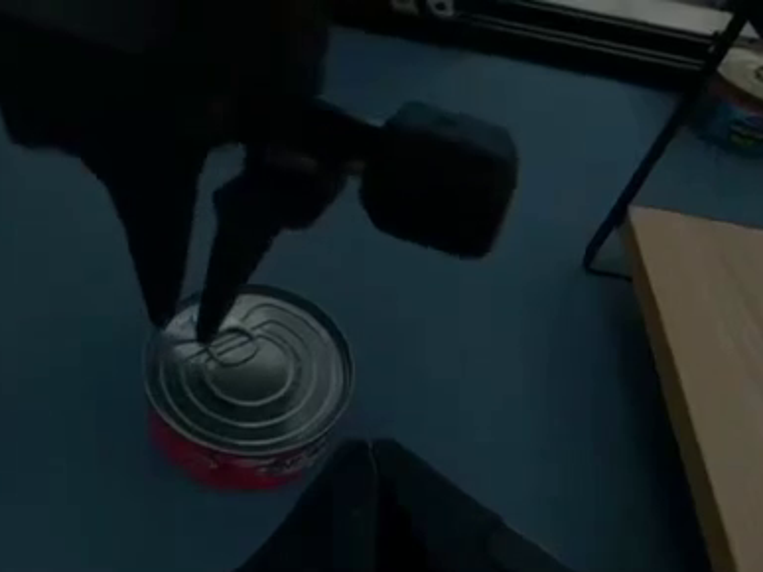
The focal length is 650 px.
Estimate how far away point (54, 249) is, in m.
0.325
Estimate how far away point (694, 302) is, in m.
0.297
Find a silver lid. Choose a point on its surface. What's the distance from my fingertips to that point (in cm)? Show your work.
Where the fingertips would meet: pixel (368, 468), depth ≈ 10.9 cm
Silver lid: pixel (251, 393), depth ≈ 24.4 cm
Ahead = object depth − fingertip depth = 24.4 − 10.9 = 13.5 cm
Right of the fingertips ≈ -3.1 cm
Down from the fingertips ≈ -0.5 cm
Straight-line distance = √(ahead² + right² + down²) = √(13.5² + (-3.1)² + (-0.5)²) = 13.9 cm
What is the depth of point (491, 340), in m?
0.330
